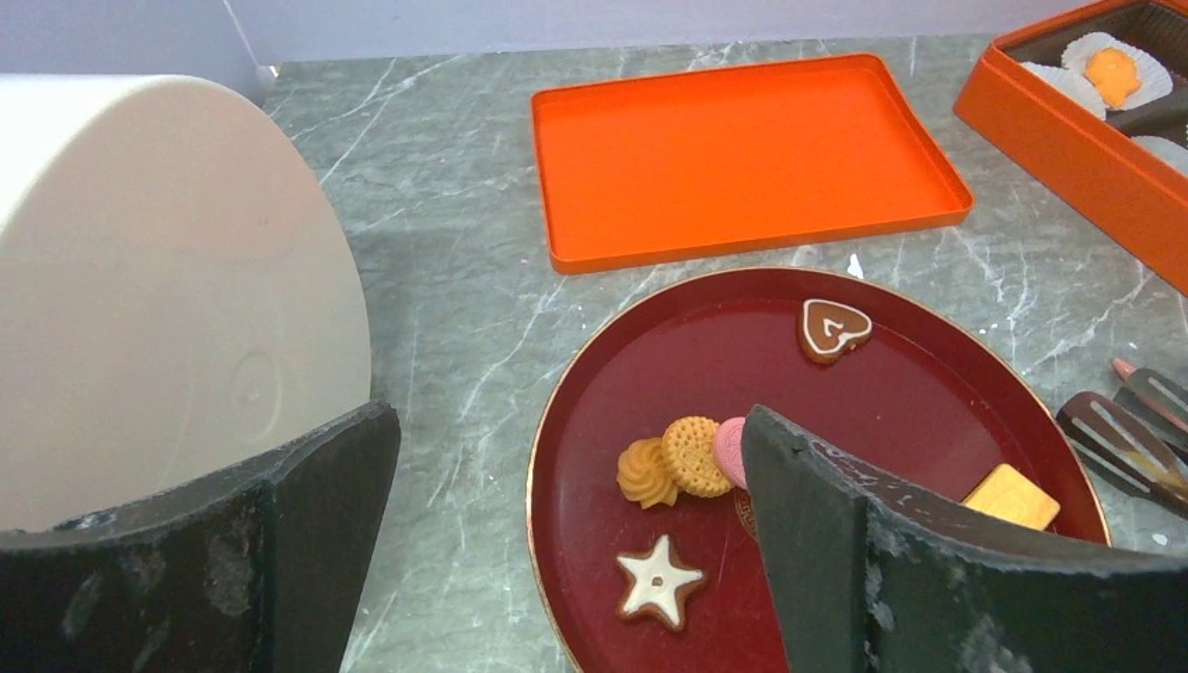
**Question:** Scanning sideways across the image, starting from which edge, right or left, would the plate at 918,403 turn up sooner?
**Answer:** right

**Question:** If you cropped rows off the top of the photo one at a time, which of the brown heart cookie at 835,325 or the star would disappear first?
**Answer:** the brown heart cookie

